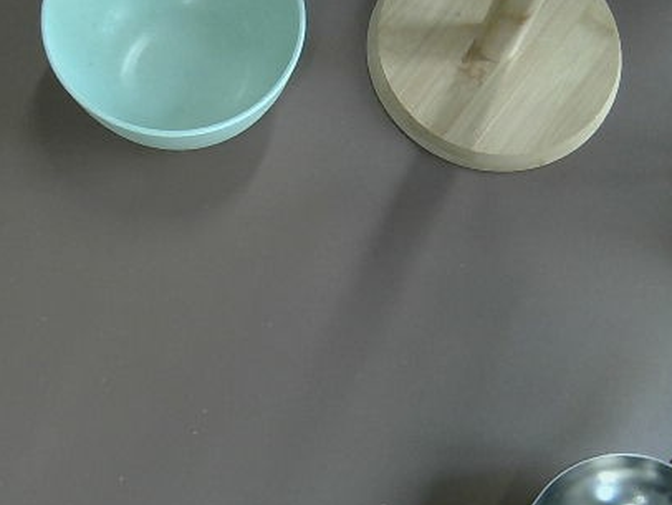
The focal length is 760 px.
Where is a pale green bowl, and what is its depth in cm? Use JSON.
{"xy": [172, 38], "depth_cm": 43.7}
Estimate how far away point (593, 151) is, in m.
0.45
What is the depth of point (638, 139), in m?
0.45
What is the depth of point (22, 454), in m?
0.40
